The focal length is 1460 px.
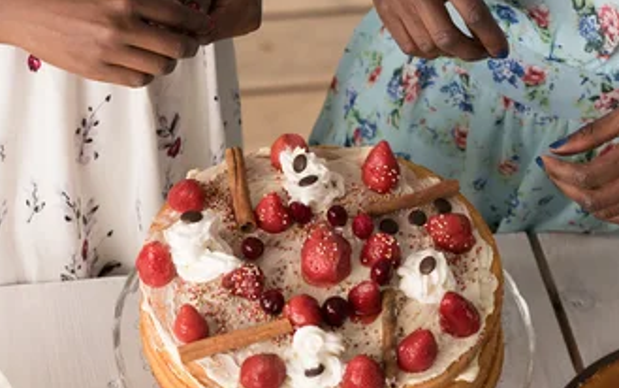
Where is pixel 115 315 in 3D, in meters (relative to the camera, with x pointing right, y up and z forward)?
(-0.19, -0.12, 1.41)

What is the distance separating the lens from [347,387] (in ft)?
4.02

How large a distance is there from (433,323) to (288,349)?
135 mm

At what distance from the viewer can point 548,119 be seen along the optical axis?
1.72m

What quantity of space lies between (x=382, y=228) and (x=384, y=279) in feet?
0.20

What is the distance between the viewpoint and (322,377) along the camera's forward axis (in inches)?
48.5

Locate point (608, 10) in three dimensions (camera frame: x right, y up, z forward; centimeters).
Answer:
(33, 20, 158)

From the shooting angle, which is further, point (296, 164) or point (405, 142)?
point (405, 142)

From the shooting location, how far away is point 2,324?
1464mm

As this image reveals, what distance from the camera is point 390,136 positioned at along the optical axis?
71.1 inches

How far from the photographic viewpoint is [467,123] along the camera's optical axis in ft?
5.77

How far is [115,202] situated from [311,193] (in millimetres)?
394

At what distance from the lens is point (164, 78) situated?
5.49 feet

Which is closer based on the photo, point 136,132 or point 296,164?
point 296,164

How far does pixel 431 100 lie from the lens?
1761 mm

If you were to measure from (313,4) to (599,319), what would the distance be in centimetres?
184

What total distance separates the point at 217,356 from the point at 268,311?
0.06 m

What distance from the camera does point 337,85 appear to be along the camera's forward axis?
1893mm

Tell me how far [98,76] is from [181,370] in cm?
30

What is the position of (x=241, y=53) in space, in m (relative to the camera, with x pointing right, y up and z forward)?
(-0.15, 0.30, 3.14)

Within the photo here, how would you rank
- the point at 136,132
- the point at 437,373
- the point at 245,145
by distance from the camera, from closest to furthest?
1. the point at 437,373
2. the point at 136,132
3. the point at 245,145

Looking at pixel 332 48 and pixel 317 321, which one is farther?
pixel 332 48

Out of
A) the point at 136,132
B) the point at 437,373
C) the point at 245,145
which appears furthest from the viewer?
the point at 245,145
